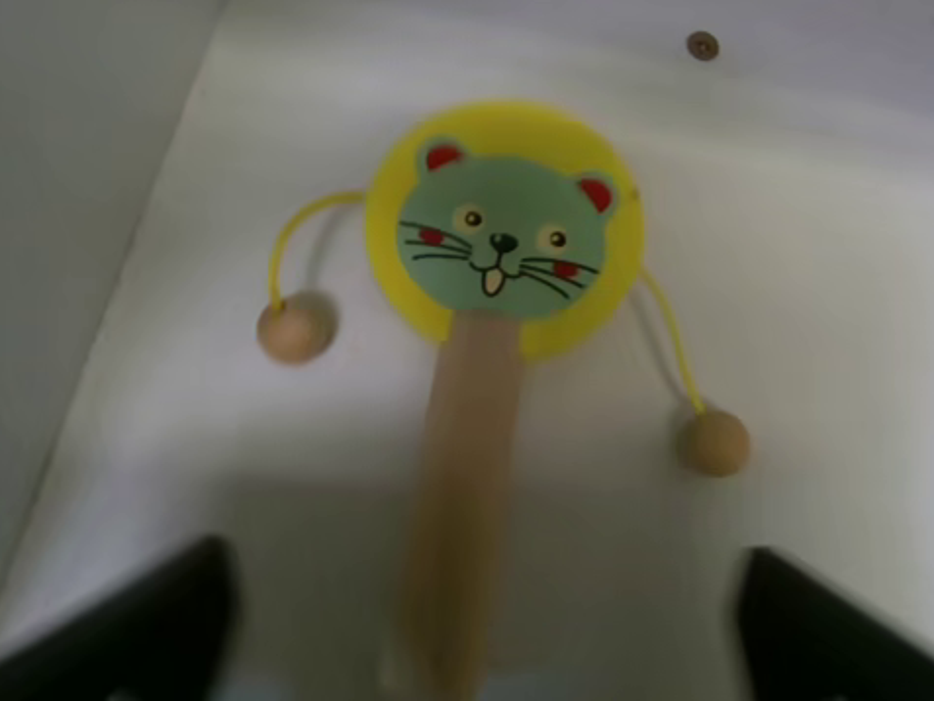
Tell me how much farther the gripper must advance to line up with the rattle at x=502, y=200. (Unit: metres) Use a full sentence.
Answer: In the pointing direction, the distance still to close between the jaws and the rattle at x=502, y=200 is 0.050 m.
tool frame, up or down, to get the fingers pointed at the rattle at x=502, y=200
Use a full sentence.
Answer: To aim directly at the rattle at x=502, y=200, the end effector must shift, in its own frame, up.
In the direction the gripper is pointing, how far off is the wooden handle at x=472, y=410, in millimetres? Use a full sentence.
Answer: The forward offset of the wooden handle at x=472, y=410 from the gripper's fingertips along the gripper's axis is 20 mm.
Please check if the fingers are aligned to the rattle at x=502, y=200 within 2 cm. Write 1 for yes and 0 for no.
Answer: 0
